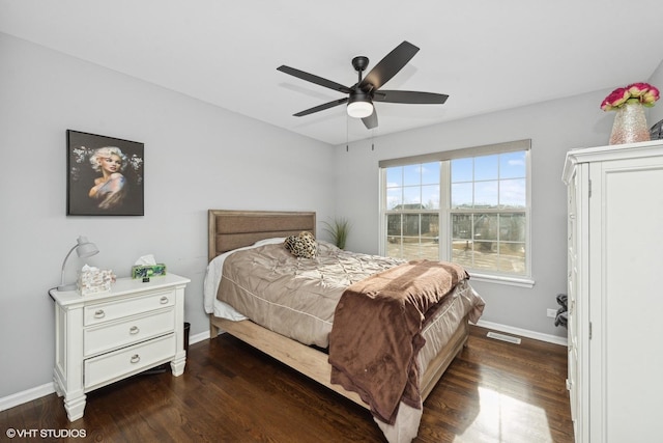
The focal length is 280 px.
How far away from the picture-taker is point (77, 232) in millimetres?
2232

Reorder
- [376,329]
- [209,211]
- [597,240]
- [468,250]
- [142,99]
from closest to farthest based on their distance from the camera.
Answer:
[597,240] → [376,329] → [142,99] → [209,211] → [468,250]

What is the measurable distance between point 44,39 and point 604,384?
3.85m

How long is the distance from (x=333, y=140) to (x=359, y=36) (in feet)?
8.69

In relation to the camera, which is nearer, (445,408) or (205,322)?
(445,408)

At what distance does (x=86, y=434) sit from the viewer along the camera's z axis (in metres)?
1.71

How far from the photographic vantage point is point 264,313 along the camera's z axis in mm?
2377

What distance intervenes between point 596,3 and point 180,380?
3827 millimetres

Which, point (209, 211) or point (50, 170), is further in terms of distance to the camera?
point (209, 211)

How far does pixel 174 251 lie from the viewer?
111 inches

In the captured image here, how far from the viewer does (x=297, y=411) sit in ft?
6.31

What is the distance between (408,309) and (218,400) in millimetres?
1537

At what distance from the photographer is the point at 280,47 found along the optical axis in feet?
6.86

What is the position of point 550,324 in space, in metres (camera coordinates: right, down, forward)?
(2.35, 1.10, 3.02)

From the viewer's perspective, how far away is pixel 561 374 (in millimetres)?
2367

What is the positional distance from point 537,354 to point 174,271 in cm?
365

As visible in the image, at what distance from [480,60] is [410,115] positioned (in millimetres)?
1212

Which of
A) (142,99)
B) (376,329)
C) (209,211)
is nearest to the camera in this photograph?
(376,329)

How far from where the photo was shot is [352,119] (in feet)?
11.9

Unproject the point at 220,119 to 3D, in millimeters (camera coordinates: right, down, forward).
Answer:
(-1261, -1150, 3188)

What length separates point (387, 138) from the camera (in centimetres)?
420

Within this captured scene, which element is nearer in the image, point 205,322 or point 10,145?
point 10,145

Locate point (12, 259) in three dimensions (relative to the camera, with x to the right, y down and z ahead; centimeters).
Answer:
(-222, 27, 196)
